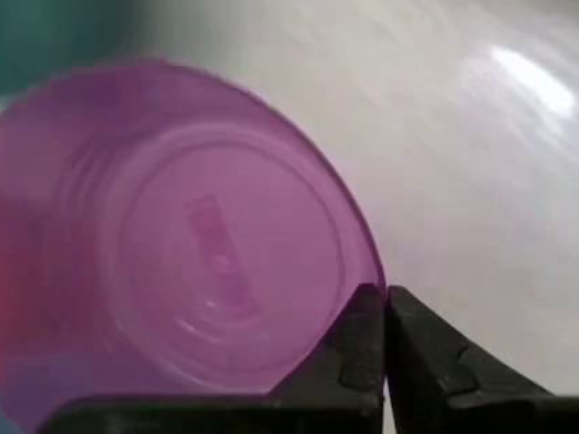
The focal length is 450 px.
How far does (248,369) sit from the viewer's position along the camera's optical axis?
0.460 ft

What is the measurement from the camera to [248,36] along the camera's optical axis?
0.269 m

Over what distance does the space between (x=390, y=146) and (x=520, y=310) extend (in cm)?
10.6

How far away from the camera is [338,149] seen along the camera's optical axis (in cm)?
24.7

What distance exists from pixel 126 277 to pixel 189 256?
24 millimetres

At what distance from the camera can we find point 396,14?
0.227m

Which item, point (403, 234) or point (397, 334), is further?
point (403, 234)

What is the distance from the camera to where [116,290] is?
153 millimetres

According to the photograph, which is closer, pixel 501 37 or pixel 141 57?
pixel 501 37

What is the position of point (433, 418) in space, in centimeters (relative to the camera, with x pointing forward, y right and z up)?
(6.0, 2.0, -2.8)

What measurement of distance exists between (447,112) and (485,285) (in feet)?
0.294

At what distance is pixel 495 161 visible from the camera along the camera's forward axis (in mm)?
208

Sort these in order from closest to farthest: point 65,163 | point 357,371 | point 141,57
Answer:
point 357,371, point 65,163, point 141,57

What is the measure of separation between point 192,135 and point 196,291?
0.049m

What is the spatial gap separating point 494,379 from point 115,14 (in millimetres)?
286

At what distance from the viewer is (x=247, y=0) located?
0.879 ft

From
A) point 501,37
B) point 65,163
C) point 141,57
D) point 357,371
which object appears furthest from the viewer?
point 141,57

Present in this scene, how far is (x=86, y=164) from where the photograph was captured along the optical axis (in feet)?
0.470

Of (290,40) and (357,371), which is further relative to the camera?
(290,40)

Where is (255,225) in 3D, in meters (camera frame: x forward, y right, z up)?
(0.138, -0.010, -0.003)

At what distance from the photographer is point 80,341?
0.151 meters

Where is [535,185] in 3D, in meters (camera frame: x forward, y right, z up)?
(0.200, 0.117, 0.015)

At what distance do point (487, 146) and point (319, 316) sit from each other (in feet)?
0.435
